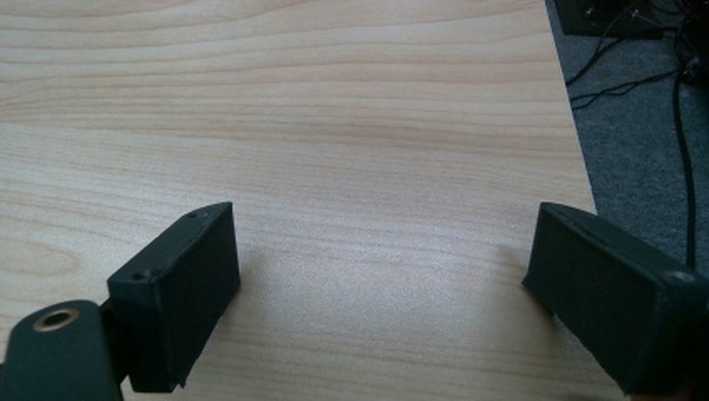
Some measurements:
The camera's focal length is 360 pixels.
> Need to know if point (572, 59) is further from the camera than point (363, 132). Yes or no?
yes
> Is point (612, 101) more distant from the camera than 500 mm? Yes or no?
yes
> Quick one: point (280, 366) nearer the lens than point (223, 65)? Yes or no?
yes
